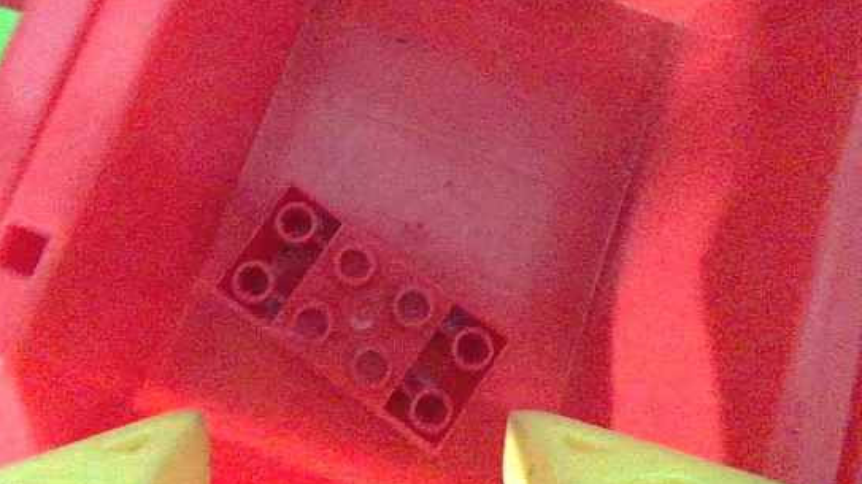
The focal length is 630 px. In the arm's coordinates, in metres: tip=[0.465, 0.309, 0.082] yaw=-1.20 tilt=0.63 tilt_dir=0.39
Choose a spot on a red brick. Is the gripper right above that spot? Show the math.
Red brick: pixel (357, 326)
Spot straight below the gripper: (359, 403)
Error right in the image ≈ 0.000 m
Error up in the image ≈ 0.017 m
Image right, in the arm's axes = (cos(yaw), sin(yaw)) = (cos(-1.20), sin(-1.20)) = (0.362, -0.932)
Image up, in the arm's axes = (-sin(yaw), cos(yaw)) = (0.932, 0.362)
Move = error right × image right + error up × image up = 0.000 × (0.362, -0.932) + 0.017 × (0.932, 0.362) = (0.016, 0.006) m
Goal = tip + move = (0.465, 0.309) + (0.016, 0.006) = (0.481, 0.315) m
Distance to move = √(0.016² + 0.006²) = 0.017 m
Lined up (within 0.02 m)? 0.017 < 0.02, so yes
